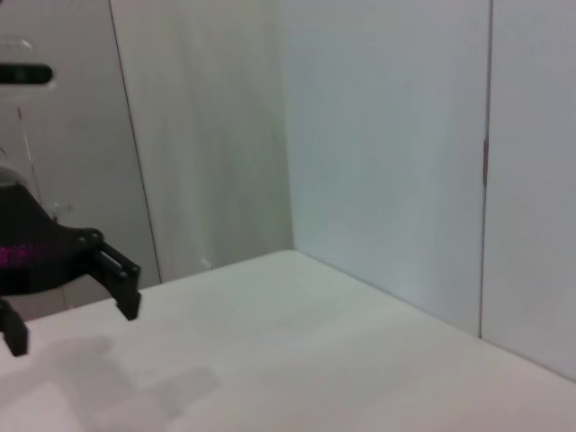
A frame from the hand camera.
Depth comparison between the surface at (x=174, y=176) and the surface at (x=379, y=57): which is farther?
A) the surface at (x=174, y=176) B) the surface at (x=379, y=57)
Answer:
A
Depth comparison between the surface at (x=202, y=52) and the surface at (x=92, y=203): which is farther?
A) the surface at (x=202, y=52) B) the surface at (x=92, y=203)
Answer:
B
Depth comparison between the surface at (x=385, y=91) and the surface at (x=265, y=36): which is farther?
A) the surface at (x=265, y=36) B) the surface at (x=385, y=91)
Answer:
A
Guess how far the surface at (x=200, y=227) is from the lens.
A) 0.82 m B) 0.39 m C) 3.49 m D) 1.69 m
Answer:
D
